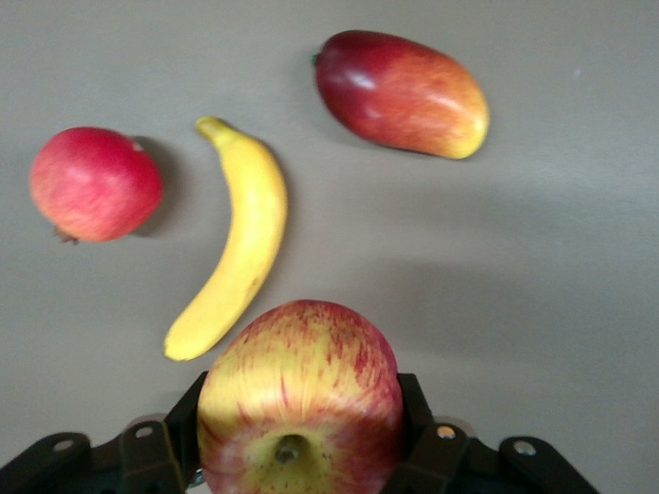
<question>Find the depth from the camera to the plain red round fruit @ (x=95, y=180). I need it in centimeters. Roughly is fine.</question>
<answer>~25 centimeters.</answer>
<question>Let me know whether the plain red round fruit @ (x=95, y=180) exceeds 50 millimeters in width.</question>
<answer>Yes.</answer>
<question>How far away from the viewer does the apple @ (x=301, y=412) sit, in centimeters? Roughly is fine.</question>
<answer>~11 centimeters.</answer>
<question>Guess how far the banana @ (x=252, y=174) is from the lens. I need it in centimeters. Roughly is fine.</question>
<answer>~28 centimeters.</answer>
